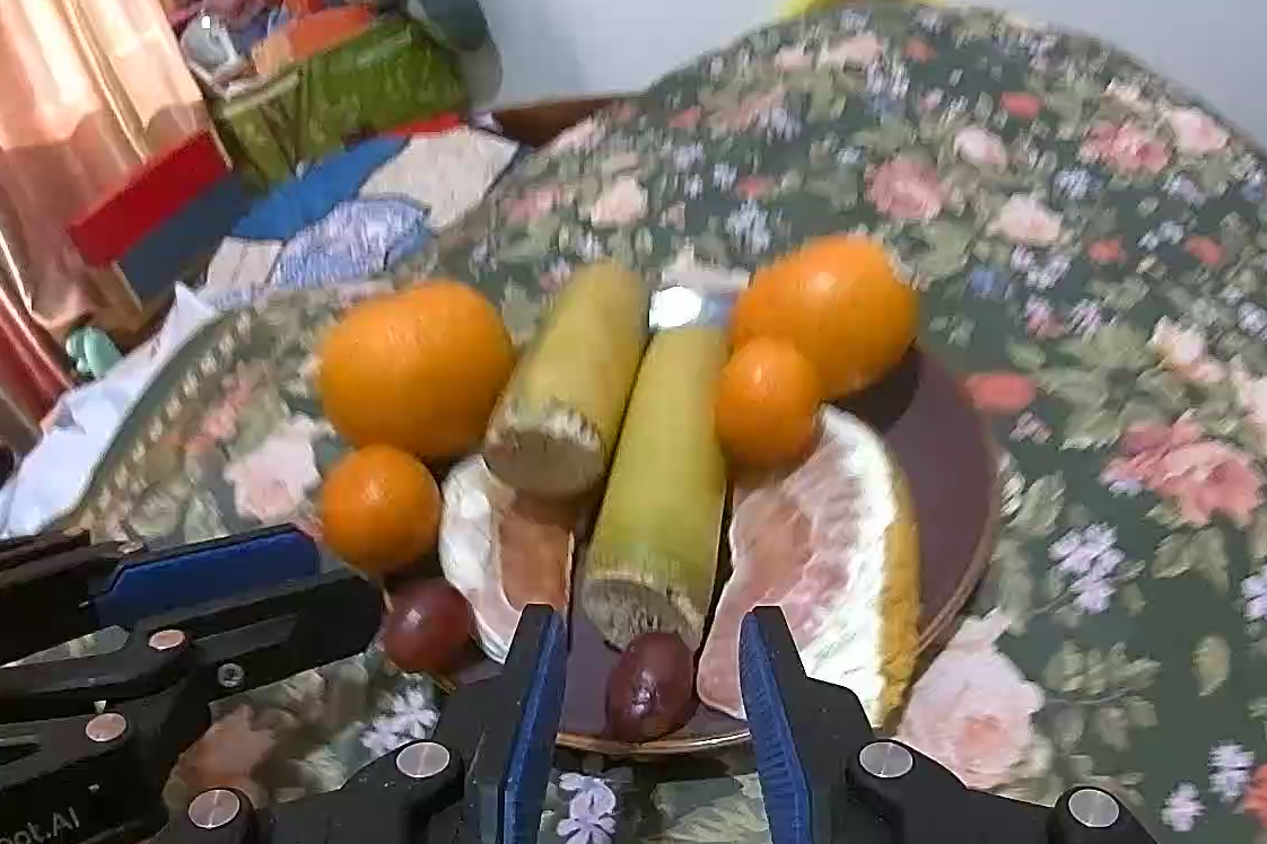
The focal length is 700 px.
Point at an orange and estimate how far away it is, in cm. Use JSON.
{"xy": [838, 300], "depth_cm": 19.8}
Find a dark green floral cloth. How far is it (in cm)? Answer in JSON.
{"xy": [1221, 610], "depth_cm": 14.7}
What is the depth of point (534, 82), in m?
1.520
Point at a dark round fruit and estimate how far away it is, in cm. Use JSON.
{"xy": [651, 702], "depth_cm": 14.9}
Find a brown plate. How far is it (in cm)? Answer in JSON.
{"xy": [938, 438], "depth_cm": 19.9}
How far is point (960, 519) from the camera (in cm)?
17.4
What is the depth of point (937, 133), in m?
0.362
